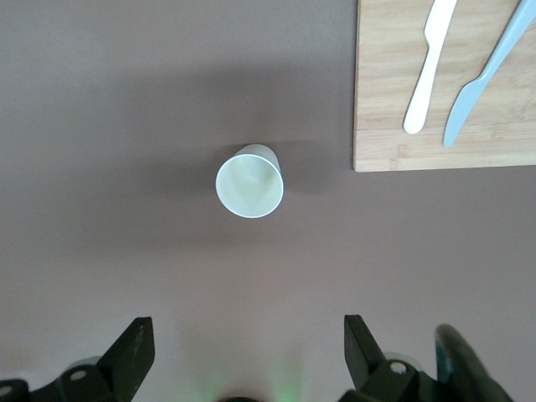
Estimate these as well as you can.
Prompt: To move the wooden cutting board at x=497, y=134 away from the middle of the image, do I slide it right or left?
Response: Right

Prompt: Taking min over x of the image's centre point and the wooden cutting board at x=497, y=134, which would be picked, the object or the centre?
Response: The centre

